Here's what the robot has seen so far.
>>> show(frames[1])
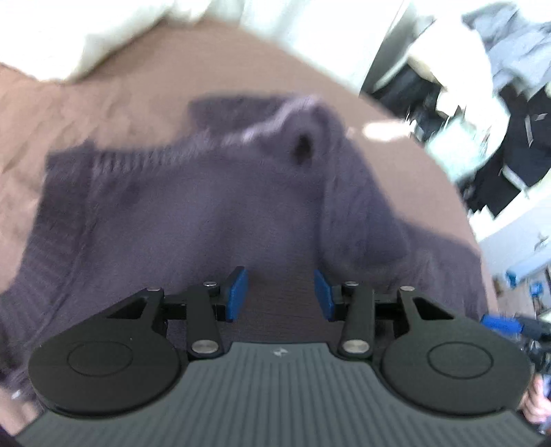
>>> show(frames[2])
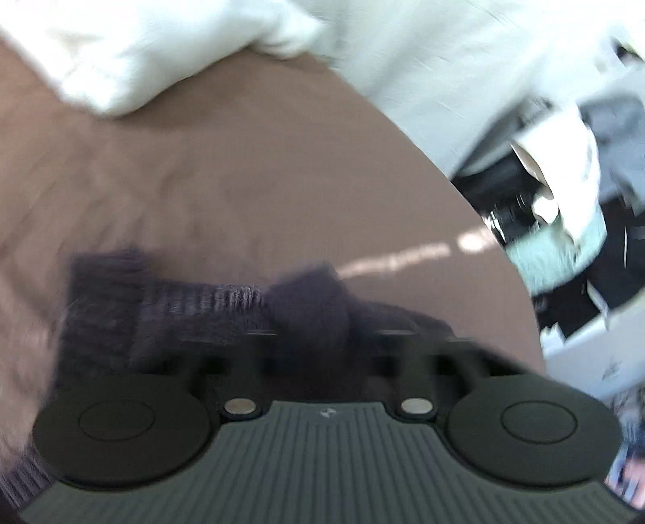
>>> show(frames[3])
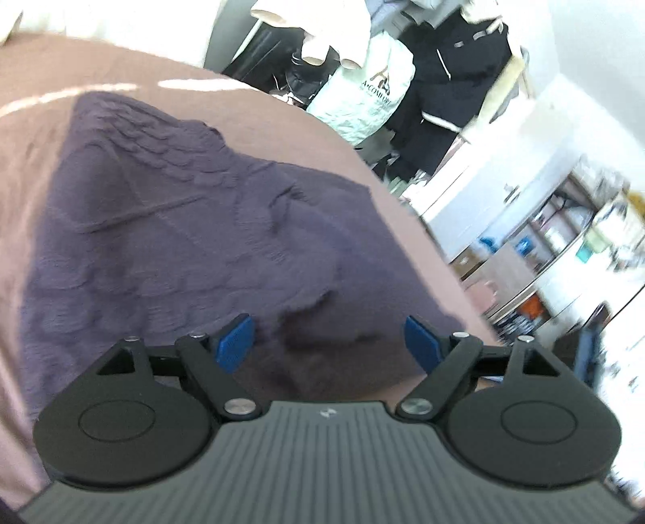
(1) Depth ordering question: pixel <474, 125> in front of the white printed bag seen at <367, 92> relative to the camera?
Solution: No.
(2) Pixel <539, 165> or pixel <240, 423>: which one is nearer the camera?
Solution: pixel <240, 423>
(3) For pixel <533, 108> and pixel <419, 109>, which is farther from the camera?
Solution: pixel <533, 108>
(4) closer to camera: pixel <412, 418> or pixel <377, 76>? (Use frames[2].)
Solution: pixel <412, 418>
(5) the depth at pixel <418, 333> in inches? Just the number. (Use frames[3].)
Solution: 4.9
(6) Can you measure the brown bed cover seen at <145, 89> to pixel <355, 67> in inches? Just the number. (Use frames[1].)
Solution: 33.7
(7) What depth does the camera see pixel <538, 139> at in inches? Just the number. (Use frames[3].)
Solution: 96.6
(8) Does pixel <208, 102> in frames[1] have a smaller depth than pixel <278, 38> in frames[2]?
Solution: Yes.
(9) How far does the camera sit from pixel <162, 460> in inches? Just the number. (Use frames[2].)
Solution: 1.7
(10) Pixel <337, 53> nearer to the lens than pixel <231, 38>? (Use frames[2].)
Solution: No.
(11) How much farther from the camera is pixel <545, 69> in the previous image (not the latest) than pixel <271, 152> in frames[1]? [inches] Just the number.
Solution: 9.9
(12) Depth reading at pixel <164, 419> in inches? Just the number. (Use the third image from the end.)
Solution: 1.5
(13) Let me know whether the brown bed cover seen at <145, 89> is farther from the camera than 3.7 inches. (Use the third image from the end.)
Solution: Yes.
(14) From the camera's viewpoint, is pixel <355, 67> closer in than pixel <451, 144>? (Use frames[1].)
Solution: Yes.
